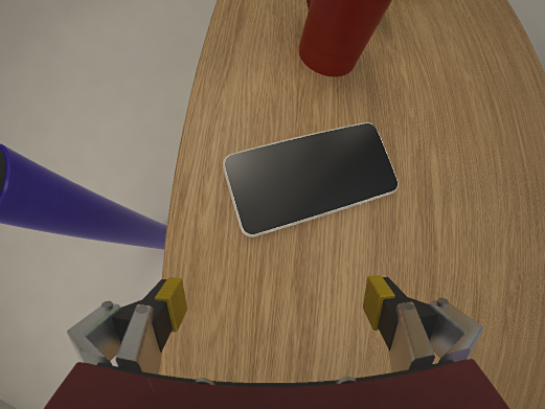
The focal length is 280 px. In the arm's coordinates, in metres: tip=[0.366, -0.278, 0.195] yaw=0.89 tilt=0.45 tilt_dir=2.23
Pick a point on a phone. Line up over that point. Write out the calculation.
Phone: at (308, 177)
Where the gripper would land: (259, 277)
Gap right in the picture ≈ 0.042 m
Gap up in the picture ≈ 0.085 m
Picture right, in the arm's axes = (cos(yaw), sin(yaw)) = (cos(0.89), sin(0.89)) = (0.629, 0.777)
Picture up, in the arm's axes = (-sin(yaw), cos(yaw)) = (-0.777, 0.629)
Move = gap right × picture right + gap up × picture up = 0.042 × (0.629, 0.777) + 0.085 × (-0.777, 0.629) = (-0.040, 0.086) m
Target = tip + move = (0.366, -0.278) + (-0.040, 0.086) = (0.326, -0.192) m
Length of the move = √((-0.040)² + 0.086²) = 0.095 m
Lined up before the move (within 0.02 m)? 0.095 ≥ 0.02, so no
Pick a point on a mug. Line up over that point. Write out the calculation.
Mug: at (342, 13)
Where the gripper would land: (259, 277)
Gap right in the picture ≈ 0.063 m
Gap up in the picture ≈ 0.205 m
Picture right, in the arm's axes = (cos(yaw), sin(yaw)) = (cos(0.89), sin(0.89)) = (0.629, 0.777)
Picture up, in the arm's axes = (-sin(yaw), cos(yaw)) = (-0.777, 0.629)
Move = gap right × picture right + gap up × picture up = 0.063 × (0.629, 0.777) + 0.205 × (-0.777, 0.629) = (-0.120, 0.178) m
Target = tip + move = (0.366, -0.278) + (-0.120, 0.178) = (0.246, -0.100) m
Length of the move = √((-0.120)² + 0.178²) = 0.215 m
Lined up before the move (within 0.02 m)? 0.215 ≥ 0.02, so no
